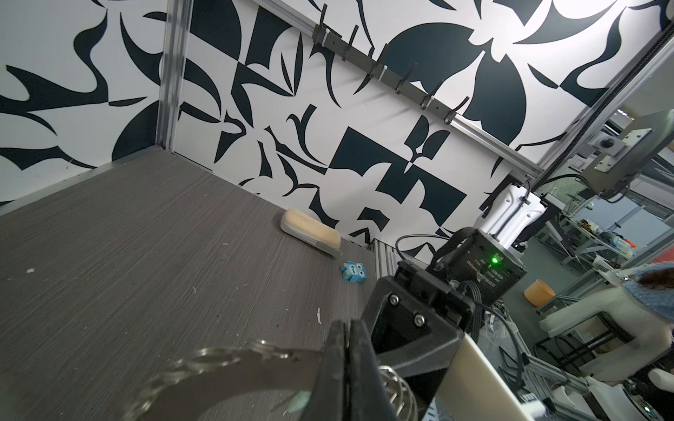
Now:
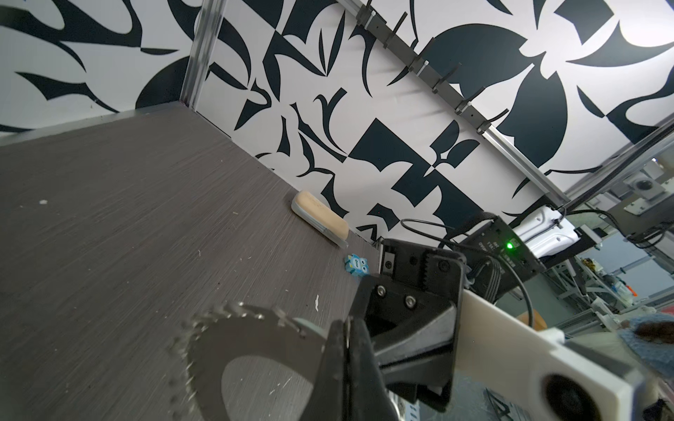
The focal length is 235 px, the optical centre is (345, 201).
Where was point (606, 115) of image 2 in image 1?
[559, 85]
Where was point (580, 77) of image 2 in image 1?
[528, 55]
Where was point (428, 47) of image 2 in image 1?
[384, 52]
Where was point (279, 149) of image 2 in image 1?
[261, 173]
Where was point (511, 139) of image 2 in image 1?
[478, 123]
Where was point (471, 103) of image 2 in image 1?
[434, 97]
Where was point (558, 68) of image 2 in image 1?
[507, 51]
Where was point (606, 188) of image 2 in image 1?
[573, 152]
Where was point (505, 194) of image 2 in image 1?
[483, 175]
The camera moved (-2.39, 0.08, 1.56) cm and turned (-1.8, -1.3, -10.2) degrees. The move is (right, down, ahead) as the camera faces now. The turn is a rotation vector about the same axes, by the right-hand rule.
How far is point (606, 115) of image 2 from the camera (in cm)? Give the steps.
Match in image 1: (559, 85)
Lens distortion: small, but non-square pixels can throw off triangulation
Estimated depth ≈ 55.2 cm
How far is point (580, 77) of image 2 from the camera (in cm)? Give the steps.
Match in image 1: (528, 55)
Lens distortion: small, but non-square pixels can throw off triangulation
Estimated depth ≈ 52.9 cm
